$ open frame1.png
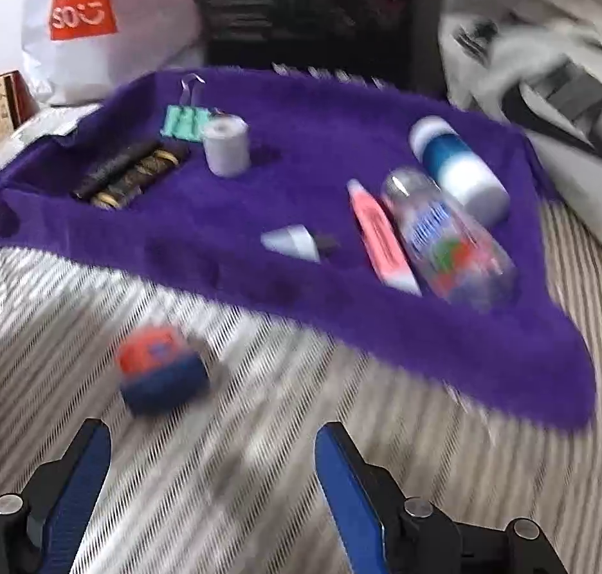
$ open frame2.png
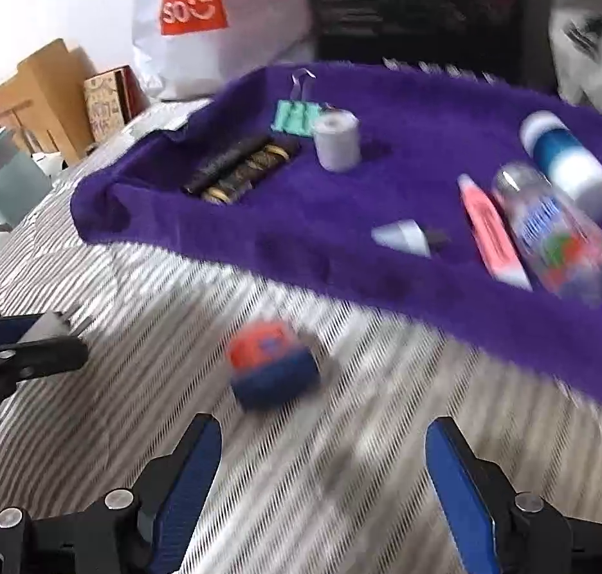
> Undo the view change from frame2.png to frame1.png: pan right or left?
left
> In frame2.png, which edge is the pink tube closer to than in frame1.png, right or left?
right
